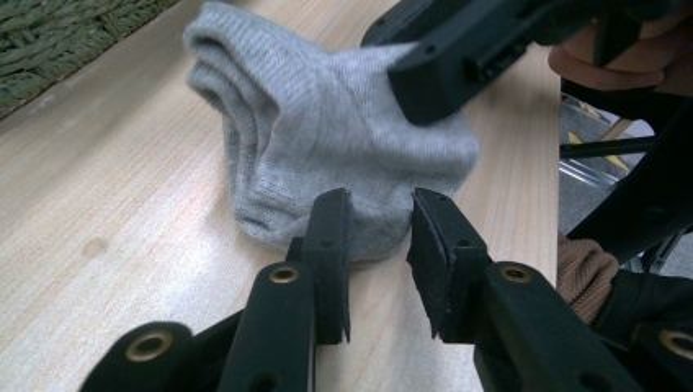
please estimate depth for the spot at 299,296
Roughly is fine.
61 mm

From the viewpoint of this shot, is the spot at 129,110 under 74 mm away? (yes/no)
no

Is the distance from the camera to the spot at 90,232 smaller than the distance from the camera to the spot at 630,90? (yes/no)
yes

